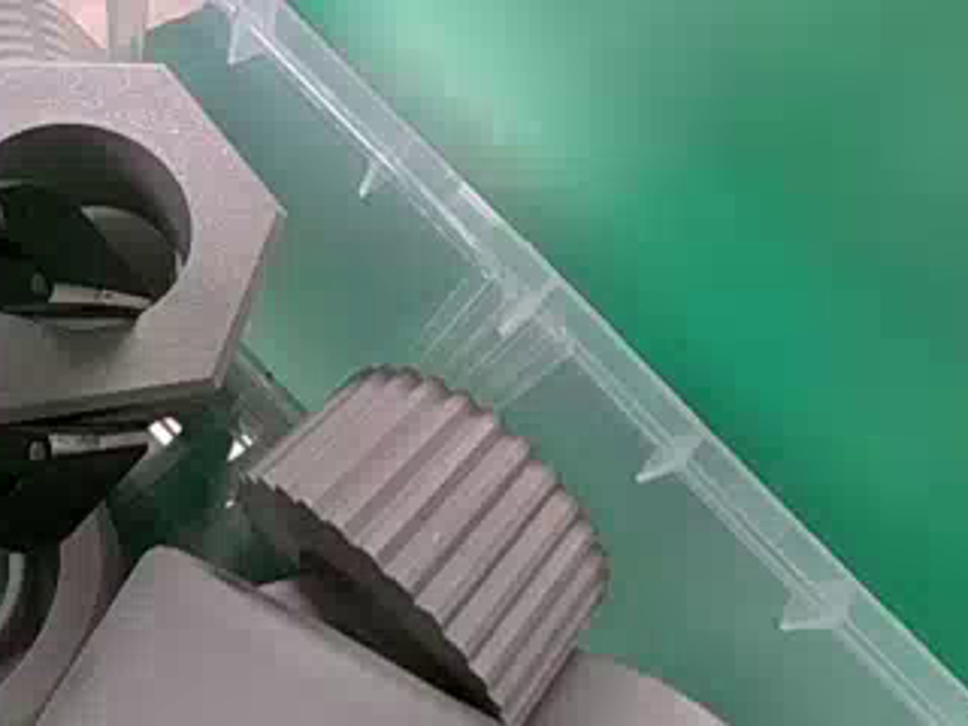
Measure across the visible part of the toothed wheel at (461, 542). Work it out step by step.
True size ≈ 9.0 cm
Edge pixels: (311, 418), (574, 637)
Apparent size = sqrt((574 - 311)^2 + (637 - 418)^2) = 342 px
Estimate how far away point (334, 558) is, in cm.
16.5
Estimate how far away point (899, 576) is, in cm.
33.0
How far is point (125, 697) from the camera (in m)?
0.10
